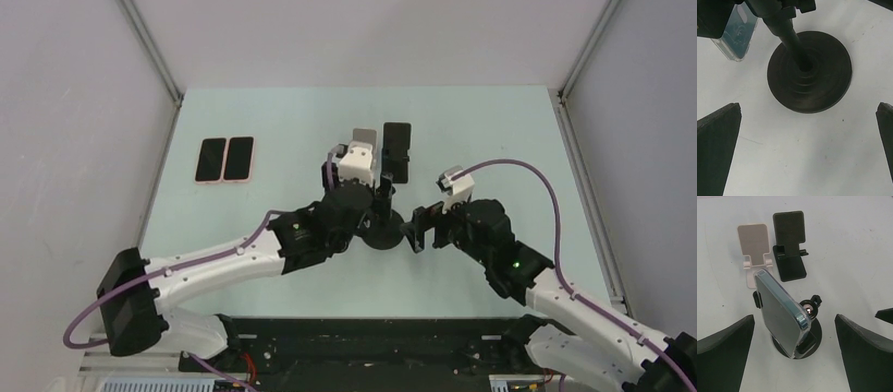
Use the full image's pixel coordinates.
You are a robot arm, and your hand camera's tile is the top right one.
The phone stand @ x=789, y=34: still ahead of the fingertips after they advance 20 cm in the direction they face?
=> no
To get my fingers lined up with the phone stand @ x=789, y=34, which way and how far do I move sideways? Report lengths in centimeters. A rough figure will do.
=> Approximately 2 cm left.
